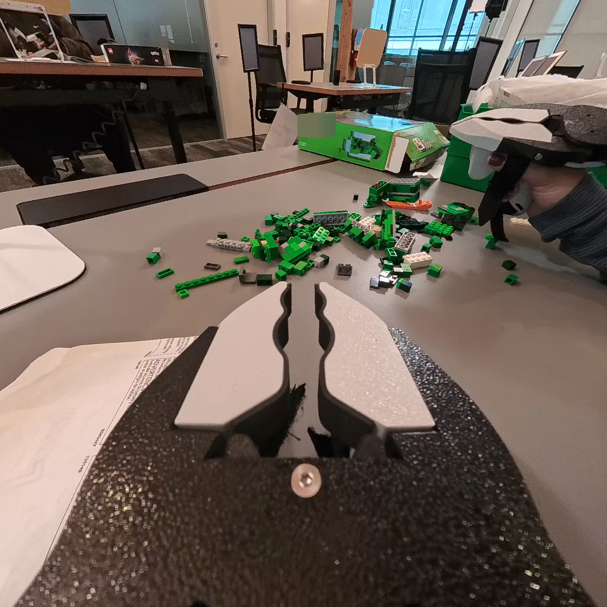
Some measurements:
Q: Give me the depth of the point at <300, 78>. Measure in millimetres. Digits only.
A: 4125
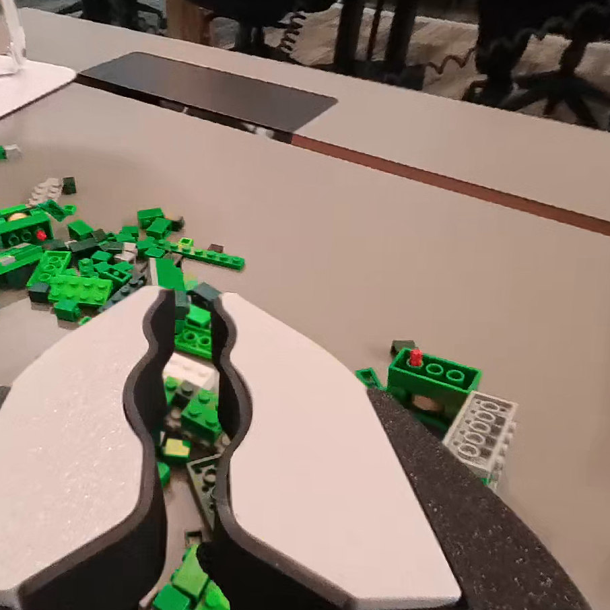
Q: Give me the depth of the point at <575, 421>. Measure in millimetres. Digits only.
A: 264
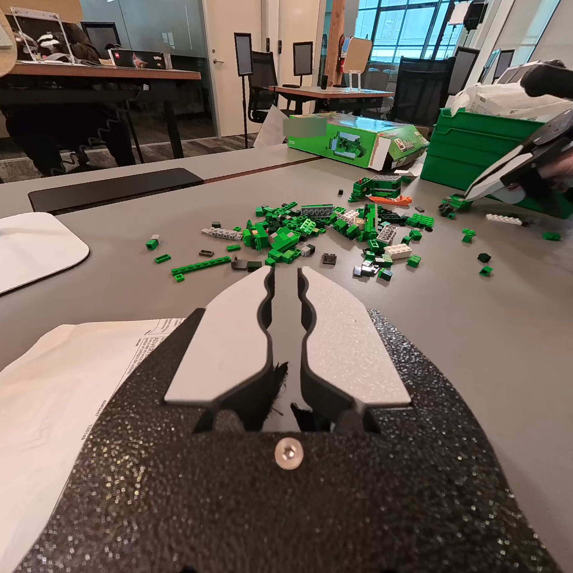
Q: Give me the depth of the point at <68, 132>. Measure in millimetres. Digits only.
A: 1240
